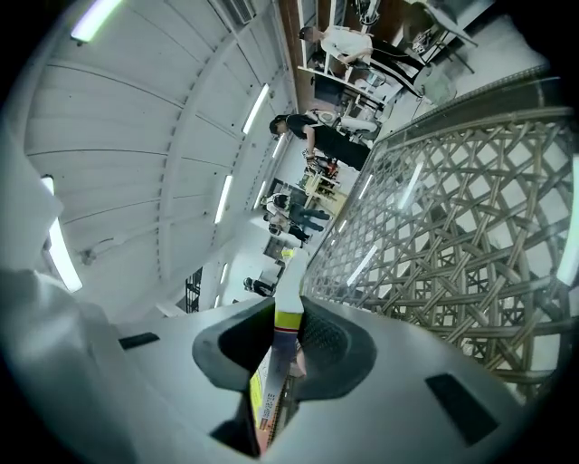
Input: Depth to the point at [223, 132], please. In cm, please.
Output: About 238.5 centimeters from the camera.
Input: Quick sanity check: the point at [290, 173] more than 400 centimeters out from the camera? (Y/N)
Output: Y
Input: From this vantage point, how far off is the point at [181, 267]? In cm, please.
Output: Depth: 308.2 centimeters.
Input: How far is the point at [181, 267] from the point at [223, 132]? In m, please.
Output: Roughly 3.538 meters in a straight line.
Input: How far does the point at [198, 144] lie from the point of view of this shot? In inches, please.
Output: 78.7 inches.
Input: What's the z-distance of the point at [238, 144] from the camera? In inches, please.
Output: Its depth is about 123.2 inches.
